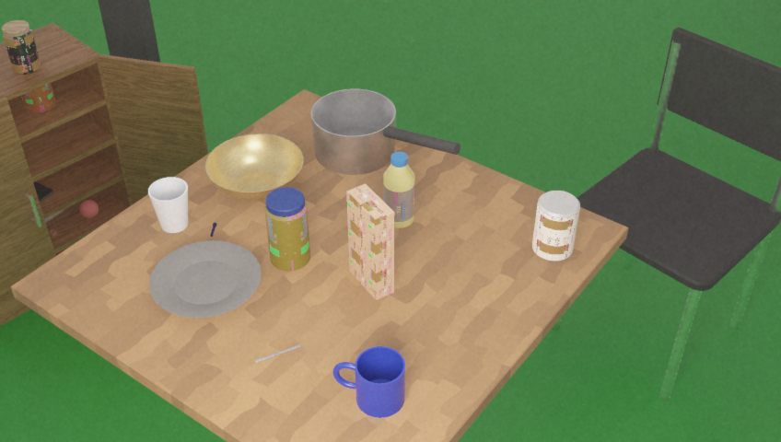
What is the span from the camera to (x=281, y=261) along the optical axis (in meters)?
1.66

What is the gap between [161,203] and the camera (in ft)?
5.59

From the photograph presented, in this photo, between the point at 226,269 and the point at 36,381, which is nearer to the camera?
the point at 226,269

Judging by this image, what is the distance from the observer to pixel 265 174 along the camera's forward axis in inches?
74.43

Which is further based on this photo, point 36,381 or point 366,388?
point 36,381

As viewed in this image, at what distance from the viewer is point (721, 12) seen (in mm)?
4343

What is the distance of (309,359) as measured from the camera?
152.8cm

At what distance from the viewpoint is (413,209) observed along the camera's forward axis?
5.794 feet

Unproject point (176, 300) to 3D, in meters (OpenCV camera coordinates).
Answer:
(-0.365, 0.136, 1.616)

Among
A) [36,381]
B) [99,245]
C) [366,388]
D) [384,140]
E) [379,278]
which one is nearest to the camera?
[366,388]

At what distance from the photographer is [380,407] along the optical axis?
1.42 m

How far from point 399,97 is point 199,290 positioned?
2280 mm

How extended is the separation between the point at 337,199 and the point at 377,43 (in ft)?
7.88

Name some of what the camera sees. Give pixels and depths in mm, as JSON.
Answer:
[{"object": "bowl", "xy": [254, 166], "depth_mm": 1905}, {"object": "pot", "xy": [361, 121], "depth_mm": 2006}]

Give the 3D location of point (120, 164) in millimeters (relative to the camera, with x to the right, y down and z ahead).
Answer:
(-830, -174, 2915)

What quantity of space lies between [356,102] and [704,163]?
6.327ft

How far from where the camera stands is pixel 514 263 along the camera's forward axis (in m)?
1.70

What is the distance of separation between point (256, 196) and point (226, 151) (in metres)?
0.16
